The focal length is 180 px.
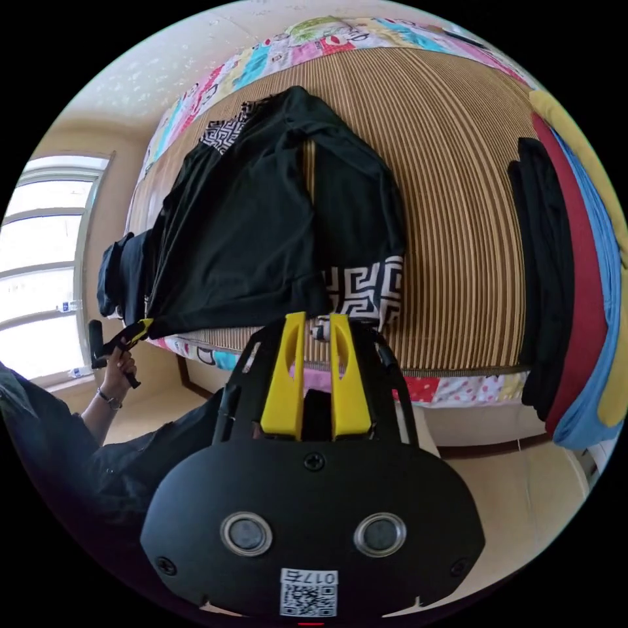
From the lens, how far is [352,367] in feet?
0.27

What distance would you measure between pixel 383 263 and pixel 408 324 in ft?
0.24

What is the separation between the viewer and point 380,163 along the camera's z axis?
16.3 cm

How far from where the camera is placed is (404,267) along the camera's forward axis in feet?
0.60

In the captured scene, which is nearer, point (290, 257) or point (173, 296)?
point (290, 257)

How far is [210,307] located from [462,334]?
1.200ft

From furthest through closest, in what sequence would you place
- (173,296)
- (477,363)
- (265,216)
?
(173,296) > (265,216) > (477,363)

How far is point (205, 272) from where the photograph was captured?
292 millimetres

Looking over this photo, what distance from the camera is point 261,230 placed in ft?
0.79

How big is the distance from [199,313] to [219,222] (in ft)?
0.54

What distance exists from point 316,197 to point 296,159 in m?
0.07

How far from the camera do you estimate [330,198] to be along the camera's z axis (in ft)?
0.65

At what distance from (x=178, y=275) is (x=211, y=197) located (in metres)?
0.17

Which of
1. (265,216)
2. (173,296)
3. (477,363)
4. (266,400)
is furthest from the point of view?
(173,296)

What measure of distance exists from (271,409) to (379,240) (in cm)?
19.6

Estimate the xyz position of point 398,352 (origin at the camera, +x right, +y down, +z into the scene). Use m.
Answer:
(0.096, 0.036, 0.197)

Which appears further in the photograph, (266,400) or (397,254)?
(397,254)

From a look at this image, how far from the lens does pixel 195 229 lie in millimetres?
294

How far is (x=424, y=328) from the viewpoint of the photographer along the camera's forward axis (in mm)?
183

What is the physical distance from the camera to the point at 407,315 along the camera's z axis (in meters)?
0.19

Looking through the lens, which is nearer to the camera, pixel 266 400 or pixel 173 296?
pixel 266 400

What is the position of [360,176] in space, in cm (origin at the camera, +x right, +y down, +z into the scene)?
(5.6, -17.6, 18.1)

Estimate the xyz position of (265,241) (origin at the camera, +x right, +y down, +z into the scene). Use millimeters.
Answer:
(-69, -111, 240)
